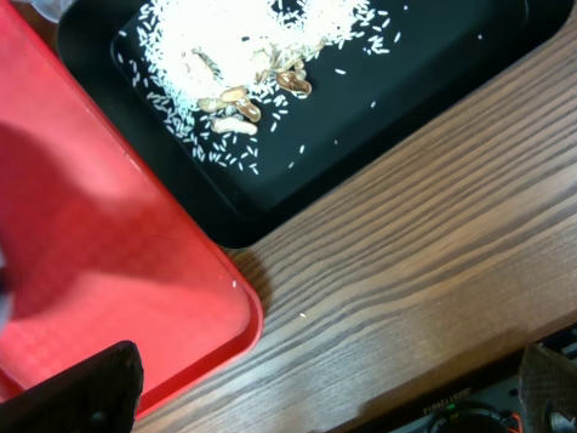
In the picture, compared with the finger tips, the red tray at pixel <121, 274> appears higher.
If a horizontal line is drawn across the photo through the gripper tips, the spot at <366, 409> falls below it.
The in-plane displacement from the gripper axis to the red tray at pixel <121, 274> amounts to 18.3 cm to the left and 11.7 cm down.
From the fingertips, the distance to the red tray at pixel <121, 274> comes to 30.7 cm.
